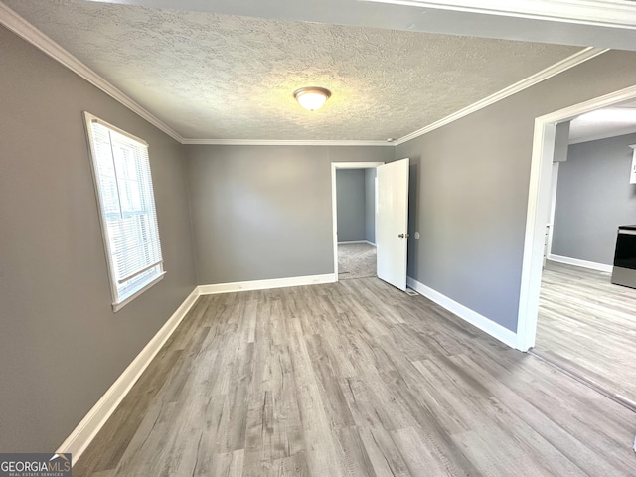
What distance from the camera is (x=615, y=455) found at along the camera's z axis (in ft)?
4.54

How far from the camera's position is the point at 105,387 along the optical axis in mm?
1768

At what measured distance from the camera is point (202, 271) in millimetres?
4082

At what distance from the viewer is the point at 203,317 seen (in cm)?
329

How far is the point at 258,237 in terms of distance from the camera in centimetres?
416

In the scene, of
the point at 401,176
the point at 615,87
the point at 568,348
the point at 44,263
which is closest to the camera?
the point at 44,263

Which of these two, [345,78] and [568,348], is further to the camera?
[568,348]

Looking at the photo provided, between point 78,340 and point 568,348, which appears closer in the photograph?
point 78,340

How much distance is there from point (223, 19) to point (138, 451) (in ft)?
8.18

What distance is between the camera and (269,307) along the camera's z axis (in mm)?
3543

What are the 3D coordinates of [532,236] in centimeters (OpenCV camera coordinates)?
(189, -2, 221)

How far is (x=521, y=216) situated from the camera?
230 cm

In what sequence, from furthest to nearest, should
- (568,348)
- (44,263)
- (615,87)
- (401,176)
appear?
(401,176), (568,348), (615,87), (44,263)

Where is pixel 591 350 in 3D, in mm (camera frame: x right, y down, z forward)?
(2545, 1039, 2318)

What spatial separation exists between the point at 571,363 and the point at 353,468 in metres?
2.15

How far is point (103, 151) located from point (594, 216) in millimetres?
7275

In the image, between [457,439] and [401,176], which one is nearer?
[457,439]

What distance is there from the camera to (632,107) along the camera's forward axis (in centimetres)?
272

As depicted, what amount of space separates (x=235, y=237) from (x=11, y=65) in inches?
117

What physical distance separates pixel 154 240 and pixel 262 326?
5.04ft

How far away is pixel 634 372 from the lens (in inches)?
79.2

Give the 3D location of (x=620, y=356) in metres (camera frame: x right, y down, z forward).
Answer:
(2.68, 1.04, 2.21)

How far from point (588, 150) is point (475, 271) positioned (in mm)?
4198
